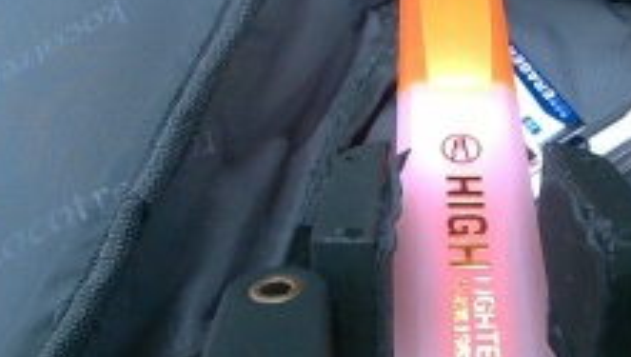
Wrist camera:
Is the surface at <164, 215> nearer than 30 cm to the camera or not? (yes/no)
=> yes
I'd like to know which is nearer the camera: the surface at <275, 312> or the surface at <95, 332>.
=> surface at <275, 312>
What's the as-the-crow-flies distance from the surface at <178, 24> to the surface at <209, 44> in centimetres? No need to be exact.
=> 1
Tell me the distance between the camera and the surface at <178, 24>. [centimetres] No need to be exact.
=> 15
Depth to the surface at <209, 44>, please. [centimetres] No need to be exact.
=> 14
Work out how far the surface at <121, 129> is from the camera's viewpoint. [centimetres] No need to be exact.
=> 14
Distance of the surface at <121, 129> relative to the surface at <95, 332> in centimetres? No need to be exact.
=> 4
